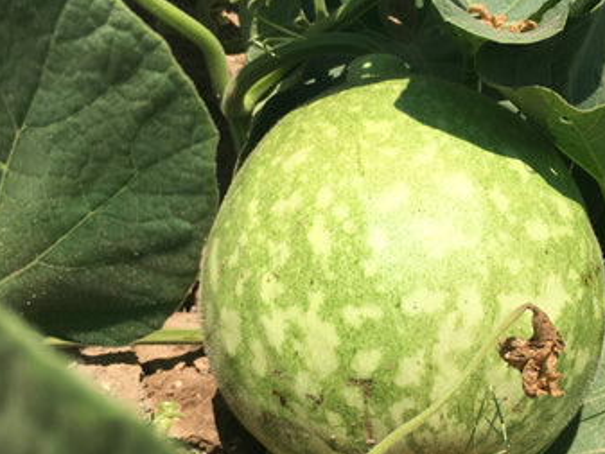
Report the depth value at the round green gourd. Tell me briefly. In this image, the depth of the round green gourd is roughly 0.693 meters.
